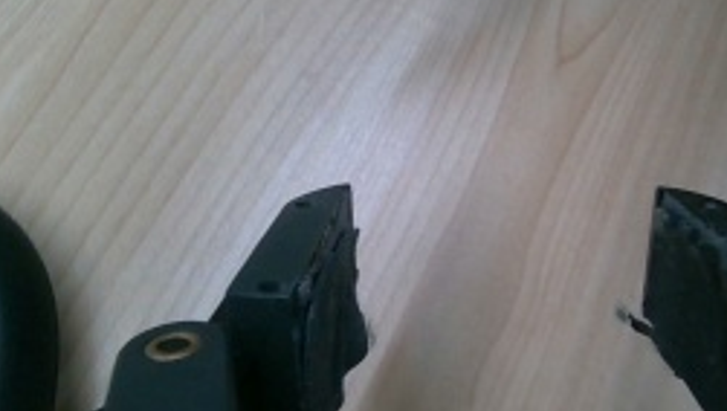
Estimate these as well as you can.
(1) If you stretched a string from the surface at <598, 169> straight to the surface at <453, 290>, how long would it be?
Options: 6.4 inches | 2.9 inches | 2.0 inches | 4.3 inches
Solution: 2.0 inches
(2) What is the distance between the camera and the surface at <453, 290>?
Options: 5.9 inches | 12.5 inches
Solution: 5.9 inches
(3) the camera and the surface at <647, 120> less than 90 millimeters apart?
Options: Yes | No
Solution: No
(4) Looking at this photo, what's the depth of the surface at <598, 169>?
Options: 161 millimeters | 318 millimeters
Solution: 161 millimeters
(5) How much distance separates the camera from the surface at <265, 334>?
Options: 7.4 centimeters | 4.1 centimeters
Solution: 7.4 centimeters
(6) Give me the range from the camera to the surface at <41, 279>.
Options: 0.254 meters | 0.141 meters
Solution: 0.141 meters
